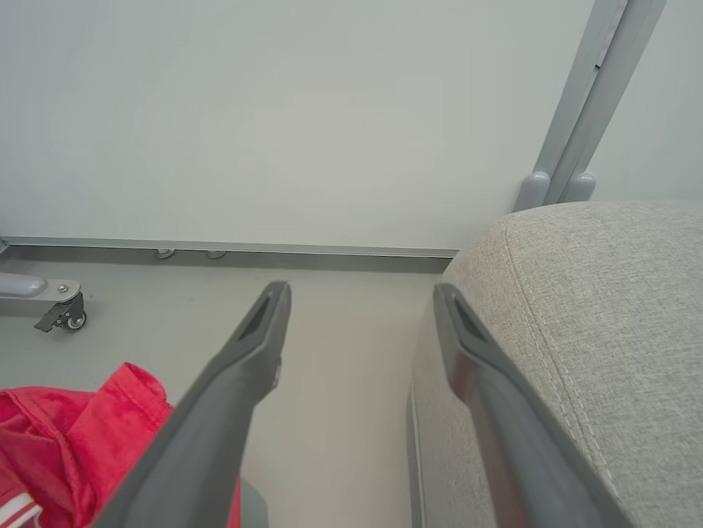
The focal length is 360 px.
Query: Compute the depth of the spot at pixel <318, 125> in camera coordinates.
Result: Somewhere near 49.2 cm.
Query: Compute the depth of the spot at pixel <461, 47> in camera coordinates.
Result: Somewhere near 42.5 cm.
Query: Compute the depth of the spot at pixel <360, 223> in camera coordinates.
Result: Somewhere near 59.8 cm.
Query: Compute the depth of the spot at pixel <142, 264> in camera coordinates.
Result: Somewhere near 70.5 cm.
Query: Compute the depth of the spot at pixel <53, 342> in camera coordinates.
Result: Somewhere near 56.9 cm.
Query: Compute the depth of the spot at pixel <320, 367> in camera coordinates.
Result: Somewhere near 54.4 cm.
